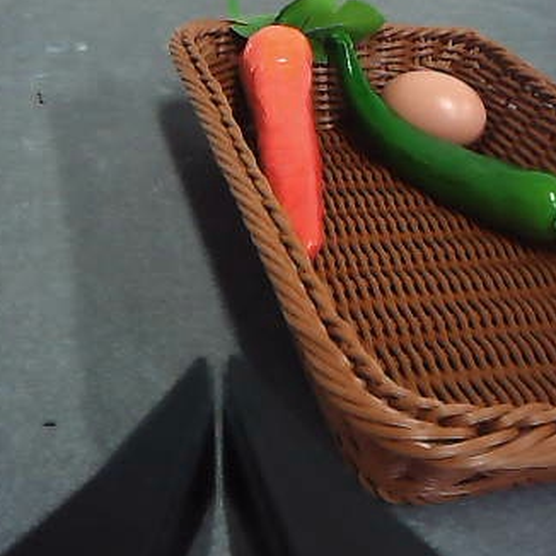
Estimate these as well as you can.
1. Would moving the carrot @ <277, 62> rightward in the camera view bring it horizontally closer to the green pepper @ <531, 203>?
yes
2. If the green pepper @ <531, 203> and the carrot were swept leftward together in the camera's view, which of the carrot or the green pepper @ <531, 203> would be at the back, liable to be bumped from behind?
the green pepper
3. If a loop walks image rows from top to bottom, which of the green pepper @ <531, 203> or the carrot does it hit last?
the green pepper
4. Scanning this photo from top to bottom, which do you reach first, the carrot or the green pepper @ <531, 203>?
the carrot
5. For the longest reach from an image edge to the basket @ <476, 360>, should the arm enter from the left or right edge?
left
